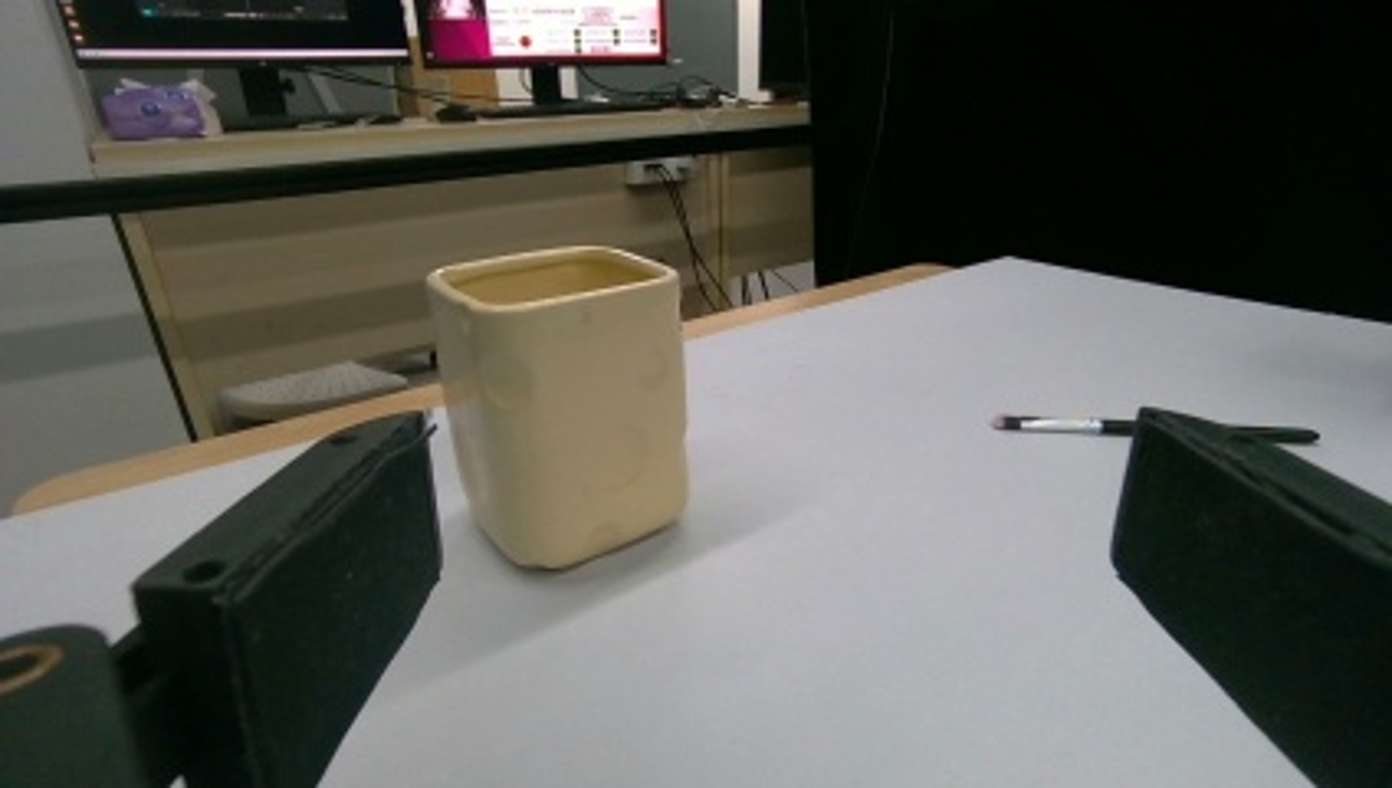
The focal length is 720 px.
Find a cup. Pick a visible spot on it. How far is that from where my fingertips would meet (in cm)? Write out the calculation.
Where the fingertips would meet: pixel (757, 441), depth ≈ 11.4 cm
Cup: pixel (559, 320), depth ≈ 24.0 cm
Ahead = object depth − fingertip depth = 24.0 − 11.4 = 12.6 cm
Right of the fingertips ≈ -5.6 cm
Down from the fingertips ≈ -3.2 cm
Distance = √(ahead² + right² + down²) = √(12.6² + (-5.6)² + (-3.2)²) = 14.2 cm
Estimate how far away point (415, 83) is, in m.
1.85
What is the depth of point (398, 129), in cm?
130.5
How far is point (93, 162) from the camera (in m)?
1.06
